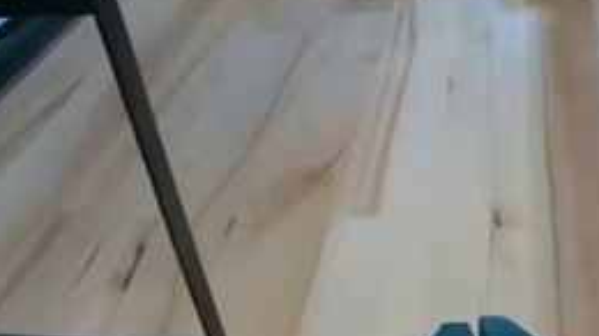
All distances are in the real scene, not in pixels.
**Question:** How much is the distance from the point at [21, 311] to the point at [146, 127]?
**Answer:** about 13.4 centimetres

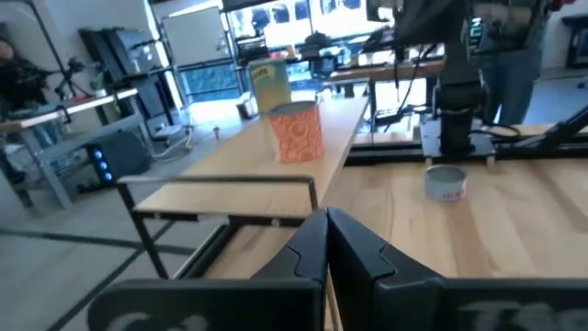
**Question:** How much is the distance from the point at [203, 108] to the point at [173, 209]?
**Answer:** about 436.5 centimetres

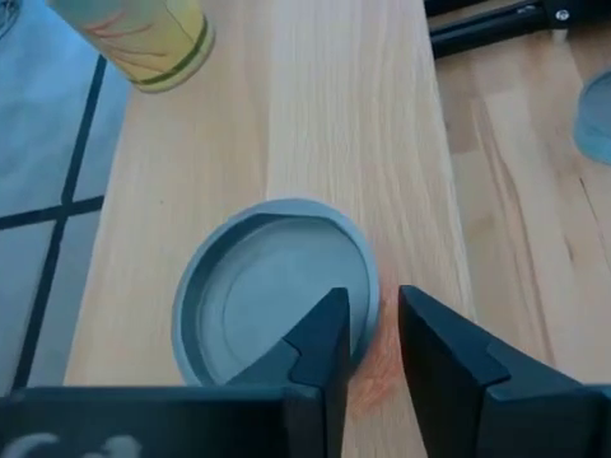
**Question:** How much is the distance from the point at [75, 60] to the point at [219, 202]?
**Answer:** about 254.8 centimetres

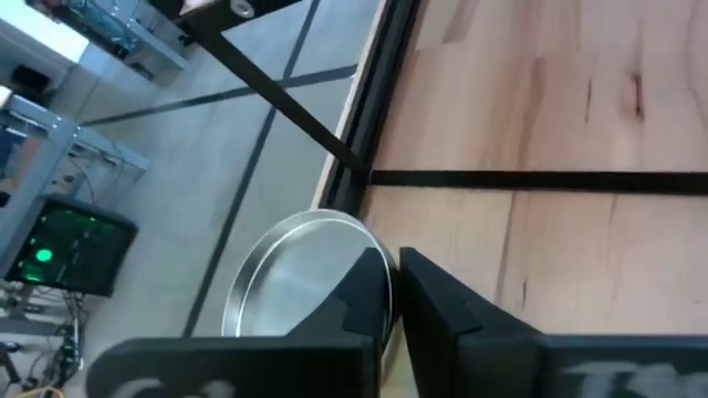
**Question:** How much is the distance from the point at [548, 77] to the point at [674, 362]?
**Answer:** about 19.1 centimetres

